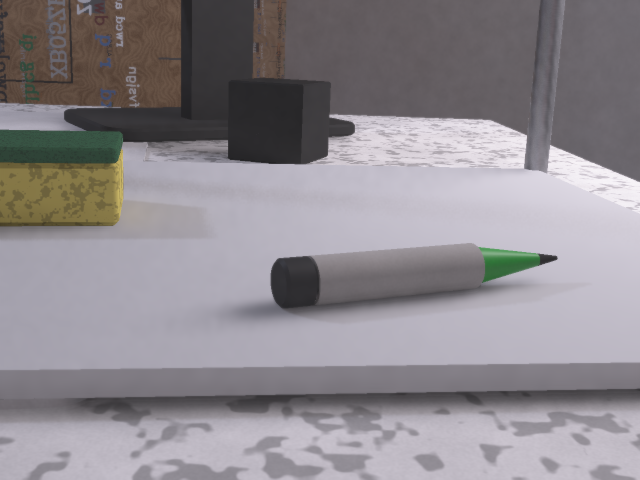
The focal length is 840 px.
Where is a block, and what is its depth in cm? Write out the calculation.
Position in the image: (278, 120)
Edges: (228, 121), (328, 121)
Span in pixels = 328 − 228 = 100 px
Physical span ≈ 7.1 cm
Depth = focal length × physical span / span in pixels = 840 × 7.1 / 100 = 59.6 cm
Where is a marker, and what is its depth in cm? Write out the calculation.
Position in the image: (392, 273)
Edges: (411, 248), (416, 294)
Span in pixels = √((416 − 411)² + (294 − 248)²) = 46 px
Physical span ≈ 1.4 cm
Depth = focal length × physical span / span in pixels = 840 × 1.4 / 46 = 25.6 cm
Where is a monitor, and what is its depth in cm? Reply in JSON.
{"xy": [203, 80], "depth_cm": 69.3}
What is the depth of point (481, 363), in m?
0.205
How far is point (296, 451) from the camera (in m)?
0.177
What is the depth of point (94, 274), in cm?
26.5
